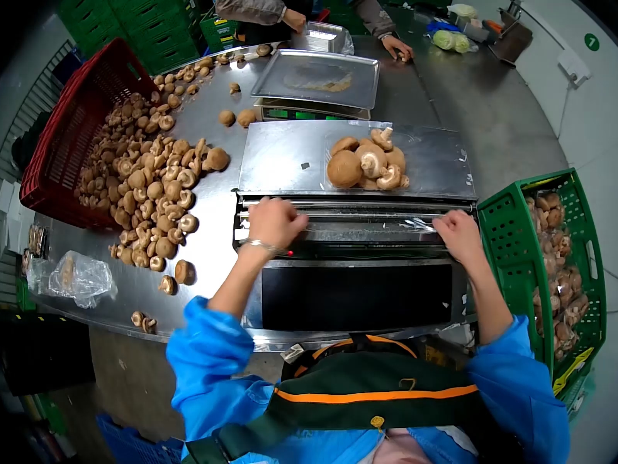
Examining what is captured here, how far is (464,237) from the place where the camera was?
1.017 feet

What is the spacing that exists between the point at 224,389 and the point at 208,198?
517mm

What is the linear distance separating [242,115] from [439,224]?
0.606 meters

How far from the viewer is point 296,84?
557mm

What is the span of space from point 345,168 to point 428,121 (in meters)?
0.473

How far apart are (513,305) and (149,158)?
1.085 m

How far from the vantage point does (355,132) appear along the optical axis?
0.439 metres

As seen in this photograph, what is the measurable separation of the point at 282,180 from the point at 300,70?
38.8 centimetres

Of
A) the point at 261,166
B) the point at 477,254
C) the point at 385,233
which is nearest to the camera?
the point at 477,254

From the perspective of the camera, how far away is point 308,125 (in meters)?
0.459

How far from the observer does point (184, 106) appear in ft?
2.384

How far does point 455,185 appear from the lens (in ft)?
1.324

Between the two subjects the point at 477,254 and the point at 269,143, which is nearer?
the point at 477,254

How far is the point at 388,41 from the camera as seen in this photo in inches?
24.76

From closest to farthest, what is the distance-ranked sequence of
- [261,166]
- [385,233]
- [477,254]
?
[477,254] → [385,233] → [261,166]

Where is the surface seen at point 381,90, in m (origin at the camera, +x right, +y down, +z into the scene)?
(0.228, -0.461, 0.648)

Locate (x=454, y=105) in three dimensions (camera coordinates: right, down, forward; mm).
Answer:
(497, -443, 628)

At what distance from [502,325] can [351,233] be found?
0.998 feet

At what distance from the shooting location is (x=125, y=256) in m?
0.569

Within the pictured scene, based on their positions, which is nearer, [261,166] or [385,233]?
[385,233]

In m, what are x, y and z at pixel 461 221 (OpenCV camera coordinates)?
(0.243, -0.017, 0.323)

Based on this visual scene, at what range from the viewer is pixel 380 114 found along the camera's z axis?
63.1 centimetres
